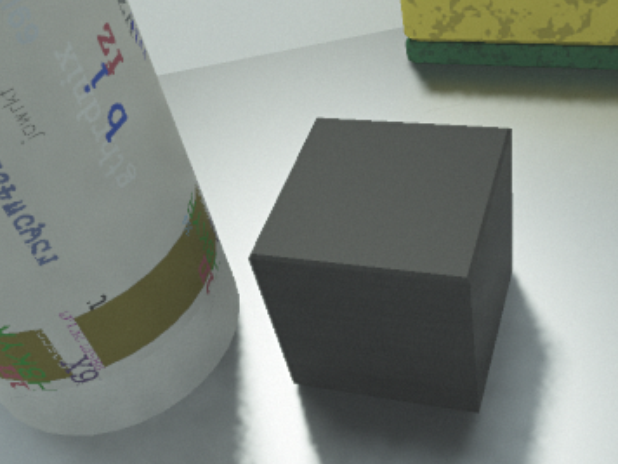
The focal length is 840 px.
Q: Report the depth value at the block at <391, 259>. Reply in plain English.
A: Close to 12.4 cm.
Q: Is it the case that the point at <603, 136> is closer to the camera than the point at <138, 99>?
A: No
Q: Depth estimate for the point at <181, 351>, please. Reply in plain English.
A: Somewhere near 15.1 cm.
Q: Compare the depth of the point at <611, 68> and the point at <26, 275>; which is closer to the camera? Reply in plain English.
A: I'd say the point at <26, 275>.
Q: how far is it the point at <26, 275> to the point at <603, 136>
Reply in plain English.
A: 12.7 cm or so.
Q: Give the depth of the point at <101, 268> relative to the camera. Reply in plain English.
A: About 13.1 cm from the camera.
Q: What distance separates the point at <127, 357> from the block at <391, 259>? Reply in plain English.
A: Roughly 5.1 cm.
